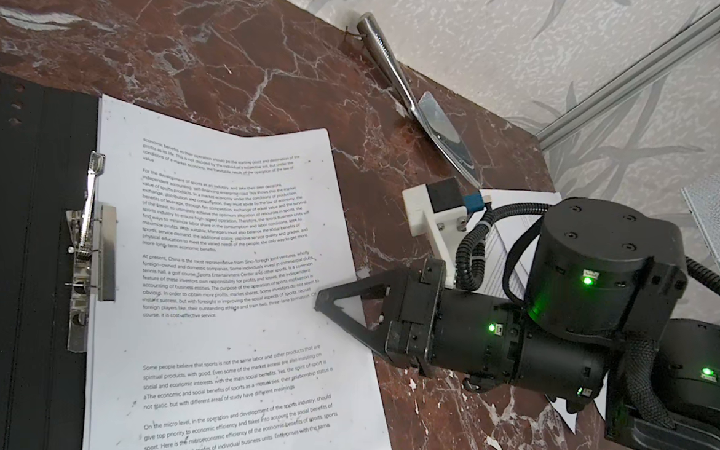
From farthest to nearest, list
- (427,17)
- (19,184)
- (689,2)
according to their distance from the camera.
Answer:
1. (689,2)
2. (427,17)
3. (19,184)

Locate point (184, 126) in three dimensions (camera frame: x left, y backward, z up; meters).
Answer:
(0.168, -0.394, 0.086)

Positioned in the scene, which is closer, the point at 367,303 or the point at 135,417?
the point at 135,417

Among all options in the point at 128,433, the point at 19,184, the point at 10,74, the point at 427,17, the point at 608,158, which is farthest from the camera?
the point at 608,158

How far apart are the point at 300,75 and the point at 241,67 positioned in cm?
8.5

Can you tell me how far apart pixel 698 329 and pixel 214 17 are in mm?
519

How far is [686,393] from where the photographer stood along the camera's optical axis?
0.234m

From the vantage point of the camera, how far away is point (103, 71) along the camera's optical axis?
14.55 inches

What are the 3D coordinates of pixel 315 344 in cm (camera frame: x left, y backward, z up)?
(4.3, -37.7, -10.6)

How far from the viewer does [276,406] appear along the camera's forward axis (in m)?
0.327

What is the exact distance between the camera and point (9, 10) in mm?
340

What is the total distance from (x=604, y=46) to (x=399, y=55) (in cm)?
38.1

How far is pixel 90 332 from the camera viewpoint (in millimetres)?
268

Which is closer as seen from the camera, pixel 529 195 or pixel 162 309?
pixel 162 309

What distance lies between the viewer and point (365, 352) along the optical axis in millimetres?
412

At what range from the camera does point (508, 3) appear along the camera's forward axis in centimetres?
70.9

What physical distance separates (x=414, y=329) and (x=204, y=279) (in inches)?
7.09

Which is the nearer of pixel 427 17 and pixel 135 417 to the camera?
pixel 135 417

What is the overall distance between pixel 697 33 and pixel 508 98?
30.9 centimetres

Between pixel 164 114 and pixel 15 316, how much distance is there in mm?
211

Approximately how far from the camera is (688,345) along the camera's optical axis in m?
0.258

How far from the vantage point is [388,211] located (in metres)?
0.534

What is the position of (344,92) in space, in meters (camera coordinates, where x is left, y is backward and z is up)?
(0.024, -0.584, 0.165)
